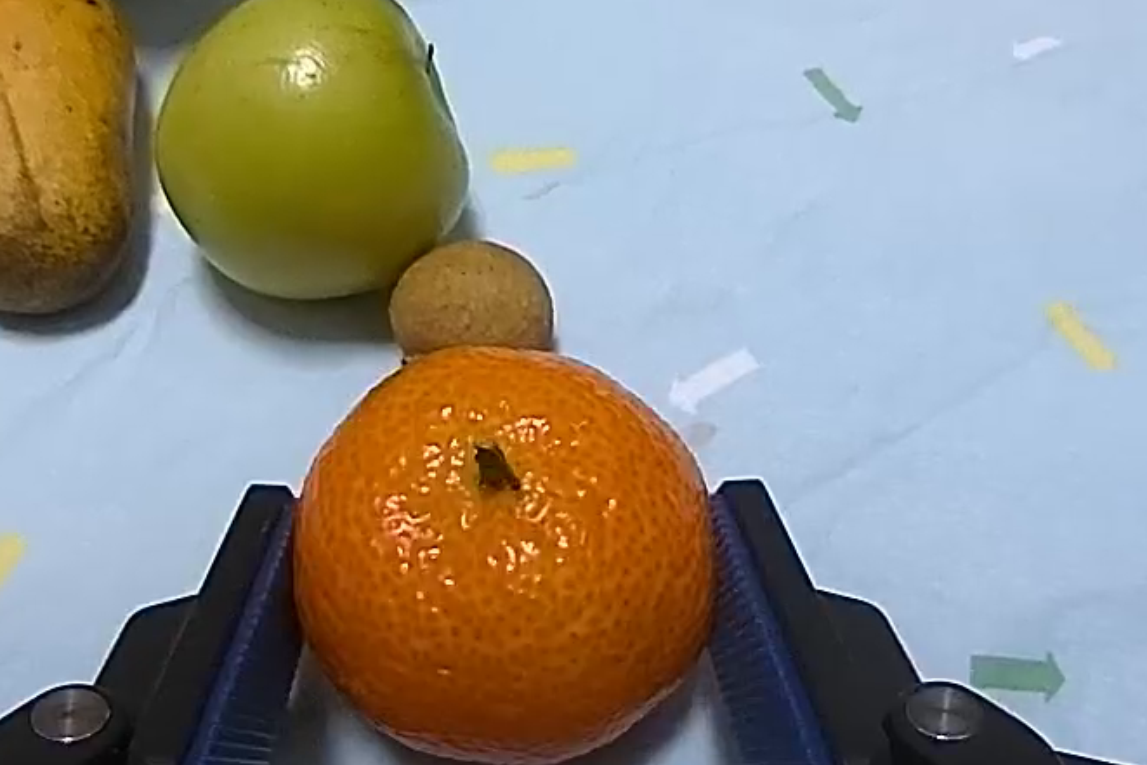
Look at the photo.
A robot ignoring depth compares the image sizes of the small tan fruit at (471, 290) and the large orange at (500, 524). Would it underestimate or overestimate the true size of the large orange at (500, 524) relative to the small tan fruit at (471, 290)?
overestimate
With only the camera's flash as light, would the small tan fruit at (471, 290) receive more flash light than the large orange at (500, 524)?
no
